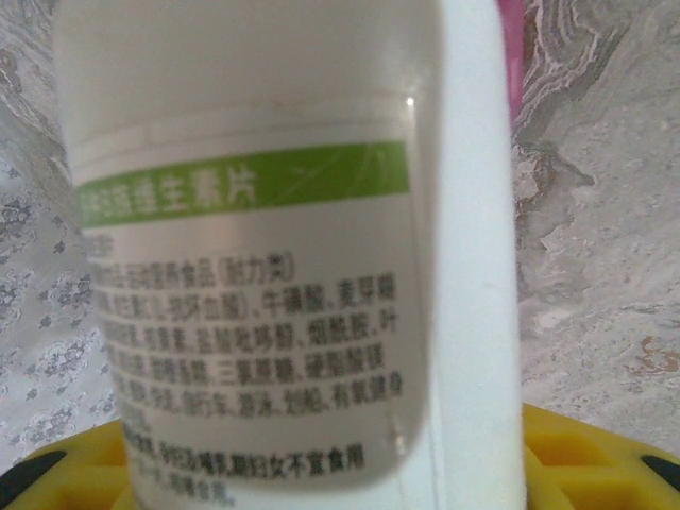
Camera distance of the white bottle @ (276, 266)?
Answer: 4.3 cm or so.
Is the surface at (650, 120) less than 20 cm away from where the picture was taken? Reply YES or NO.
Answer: YES
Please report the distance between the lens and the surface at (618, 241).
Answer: Maybe 12.5 cm.
